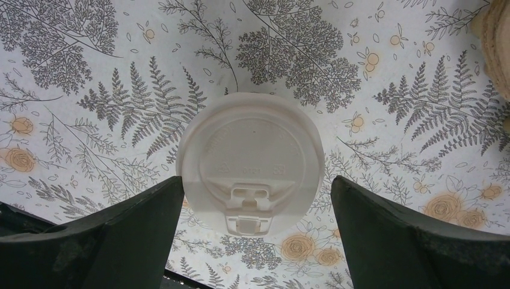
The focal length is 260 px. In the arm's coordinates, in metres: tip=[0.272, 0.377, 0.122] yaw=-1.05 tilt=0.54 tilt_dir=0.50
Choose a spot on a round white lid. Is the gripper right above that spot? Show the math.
Round white lid: at (250, 168)
Spot straight below the gripper: (256, 179)
Error right in the image ≈ -0.003 m
Error up in the image ≈ 0.011 m
Image right, in the arm's axes = (cos(yaw), sin(yaw)) = (cos(-1.05), sin(-1.05)) = (0.498, -0.867)
Image up, in the arm's axes = (-sin(yaw), cos(yaw)) = (0.867, 0.498)
Move = error right × image right + error up × image up = -0.003 × (0.498, -0.867) + 0.011 × (0.867, 0.498) = (0.008, 0.008) m
Goal = tip + move = (0.272, 0.377) + (0.008, 0.008) = (0.280, 0.385) m
Distance to move = √(0.008² + 0.008²) = 0.011 m
Lined up (within 0.02 m)? 0.011 < 0.02, so yes
